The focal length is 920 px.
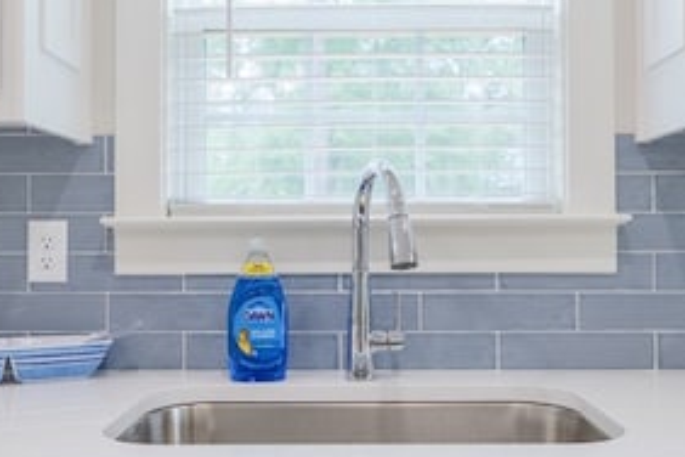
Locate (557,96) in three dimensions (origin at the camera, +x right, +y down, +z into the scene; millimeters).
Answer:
(432, -266, 1853)

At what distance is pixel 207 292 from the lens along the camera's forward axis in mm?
1841

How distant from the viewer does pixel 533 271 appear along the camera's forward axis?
1819 mm

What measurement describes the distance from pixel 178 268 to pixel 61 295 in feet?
0.79

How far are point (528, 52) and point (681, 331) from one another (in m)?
0.63

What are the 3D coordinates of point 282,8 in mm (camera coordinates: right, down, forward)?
(-119, -441, 1857)

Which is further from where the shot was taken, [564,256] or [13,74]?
[564,256]

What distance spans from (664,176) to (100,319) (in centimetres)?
115

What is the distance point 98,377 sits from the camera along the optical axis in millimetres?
1762

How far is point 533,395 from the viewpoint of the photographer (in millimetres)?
1675

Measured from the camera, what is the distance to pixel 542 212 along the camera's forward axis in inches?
72.8

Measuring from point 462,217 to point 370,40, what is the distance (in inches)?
16.0

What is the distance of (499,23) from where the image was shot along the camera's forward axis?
1855mm

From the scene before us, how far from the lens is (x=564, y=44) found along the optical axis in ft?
6.03

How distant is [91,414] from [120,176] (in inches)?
22.1

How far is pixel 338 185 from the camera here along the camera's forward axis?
6.10 ft

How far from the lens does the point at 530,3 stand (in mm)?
1862

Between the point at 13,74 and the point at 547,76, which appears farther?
the point at 547,76

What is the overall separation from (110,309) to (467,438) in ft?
2.43

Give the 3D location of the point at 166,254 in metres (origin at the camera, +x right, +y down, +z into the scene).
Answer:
(-0.35, 0.05, 1.83)

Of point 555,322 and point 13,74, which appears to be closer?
point 13,74
